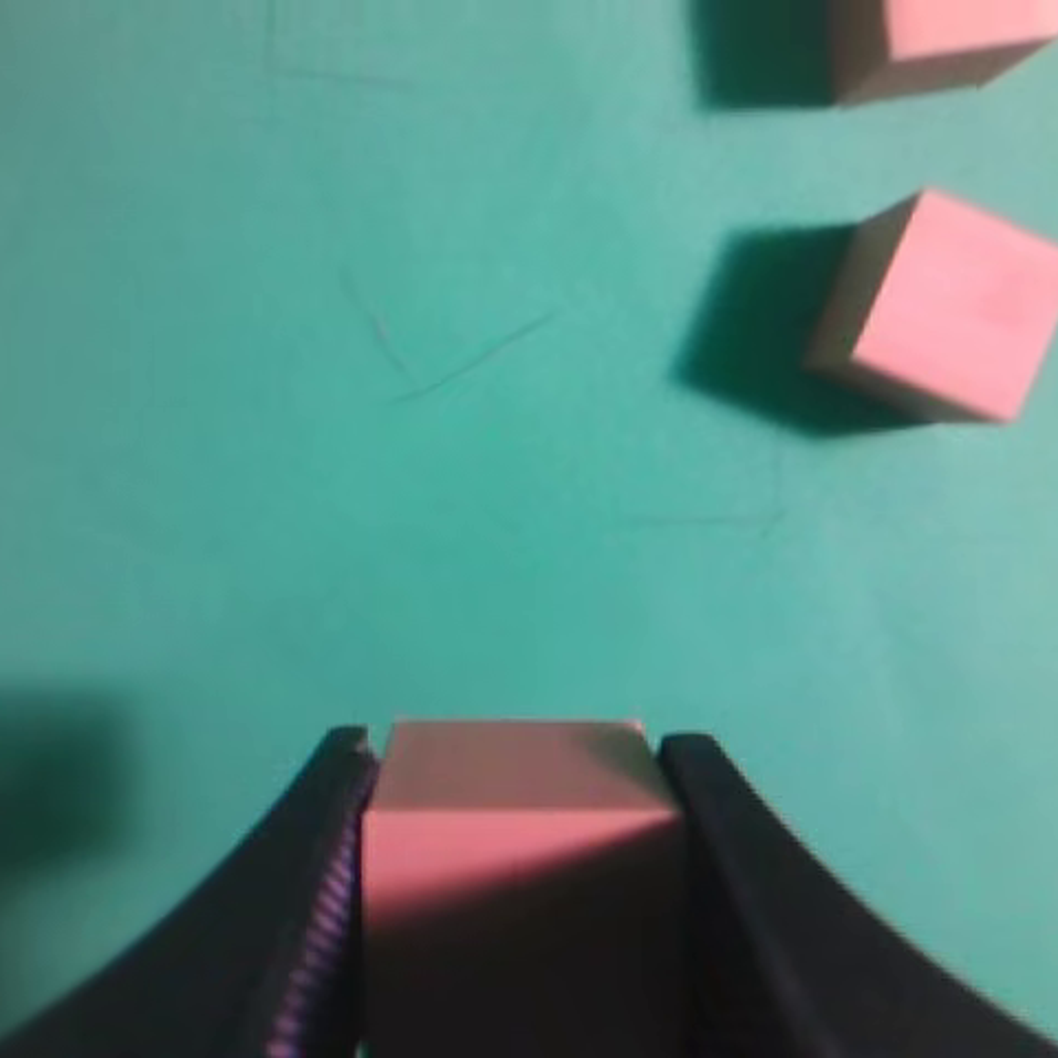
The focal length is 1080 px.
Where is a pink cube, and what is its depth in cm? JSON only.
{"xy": [893, 45], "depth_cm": 17.8}
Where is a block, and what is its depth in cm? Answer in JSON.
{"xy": [521, 843], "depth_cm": 9.9}
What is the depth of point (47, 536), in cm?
20.8
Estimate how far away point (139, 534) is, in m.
0.208
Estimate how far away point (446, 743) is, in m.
0.119
